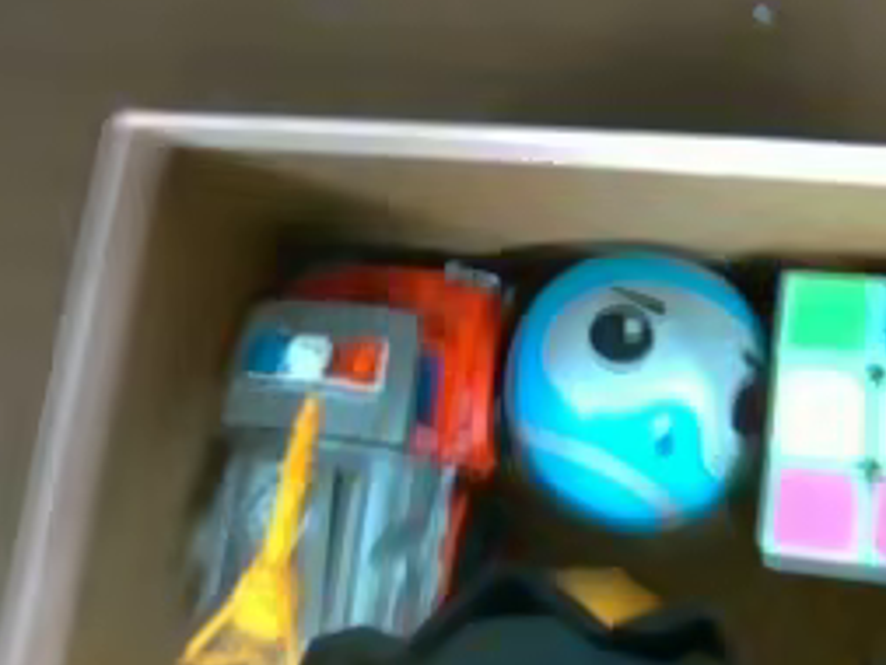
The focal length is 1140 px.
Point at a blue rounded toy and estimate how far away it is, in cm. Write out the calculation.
Pixel: (635, 351)
Edges: (600, 518), (658, 255)
Size in pixels = sqrt((658 - 600)^2 + (518 - 255)^2) = 269 px
True size ≈ 5.6 cm
Distance = focal length * true size / size in pixels = 1140 * 5.6 / 269 = 23.7 cm
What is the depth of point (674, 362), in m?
0.228
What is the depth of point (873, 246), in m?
0.223
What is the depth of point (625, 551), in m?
0.281
